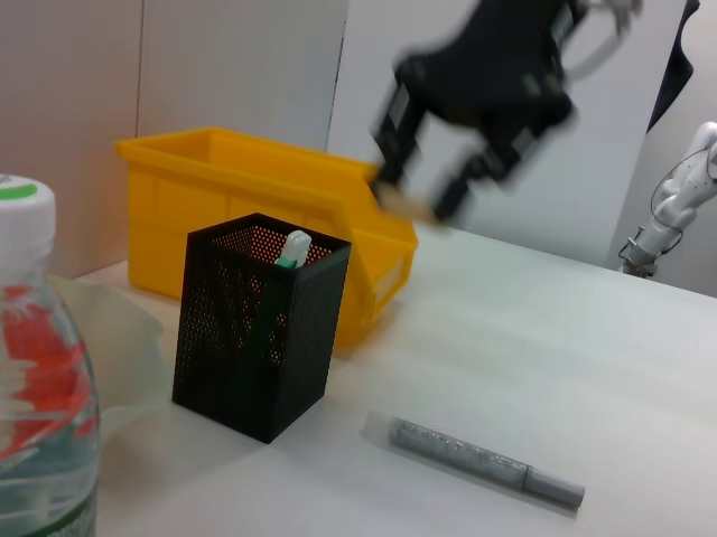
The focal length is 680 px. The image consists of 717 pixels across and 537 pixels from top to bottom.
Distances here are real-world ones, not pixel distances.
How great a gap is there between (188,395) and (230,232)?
0.334 feet

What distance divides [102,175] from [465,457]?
36.6cm

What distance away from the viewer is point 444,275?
0.719 m

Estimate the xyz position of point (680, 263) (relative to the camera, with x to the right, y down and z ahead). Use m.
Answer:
(1.194, -0.029, 2.500)

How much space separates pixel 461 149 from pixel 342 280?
0.539 meters

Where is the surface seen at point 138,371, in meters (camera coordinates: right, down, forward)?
(-0.114, 0.054, 0.367)

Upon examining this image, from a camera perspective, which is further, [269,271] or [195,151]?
[195,151]

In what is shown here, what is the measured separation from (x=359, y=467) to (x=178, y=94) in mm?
396

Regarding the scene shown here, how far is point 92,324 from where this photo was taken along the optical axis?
409 mm

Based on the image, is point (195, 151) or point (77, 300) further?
point (195, 151)

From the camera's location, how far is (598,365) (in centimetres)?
57.3

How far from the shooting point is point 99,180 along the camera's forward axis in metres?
0.561

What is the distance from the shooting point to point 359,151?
963mm

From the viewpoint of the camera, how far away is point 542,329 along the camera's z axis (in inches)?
24.56

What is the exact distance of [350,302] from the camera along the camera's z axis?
49.9 cm

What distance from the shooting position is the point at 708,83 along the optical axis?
2.363 metres

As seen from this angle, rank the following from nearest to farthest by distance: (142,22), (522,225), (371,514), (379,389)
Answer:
(371,514) → (379,389) → (142,22) → (522,225)

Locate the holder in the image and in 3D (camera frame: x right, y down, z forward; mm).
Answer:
(260, 326), at (-50, 30, 376)
